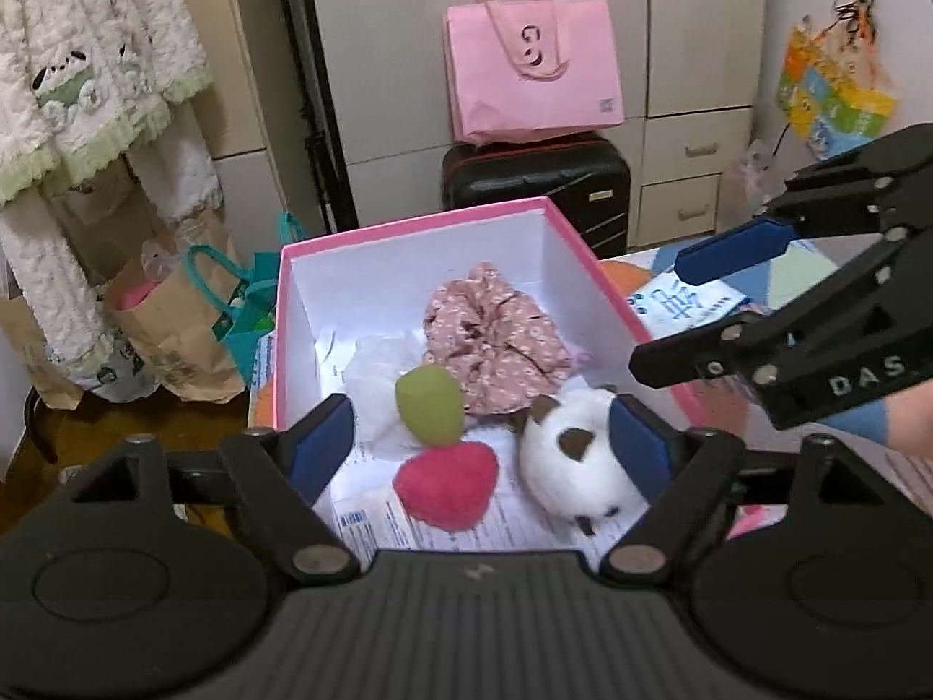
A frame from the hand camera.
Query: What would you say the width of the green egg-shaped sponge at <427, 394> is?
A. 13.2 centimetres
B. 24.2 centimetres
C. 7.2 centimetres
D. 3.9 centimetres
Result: D
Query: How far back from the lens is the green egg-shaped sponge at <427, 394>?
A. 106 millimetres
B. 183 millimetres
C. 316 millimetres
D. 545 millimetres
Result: C
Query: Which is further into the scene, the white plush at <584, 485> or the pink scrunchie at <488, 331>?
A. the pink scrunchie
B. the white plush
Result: A
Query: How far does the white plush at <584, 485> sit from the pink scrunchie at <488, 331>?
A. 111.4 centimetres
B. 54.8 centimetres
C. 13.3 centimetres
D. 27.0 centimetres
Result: C
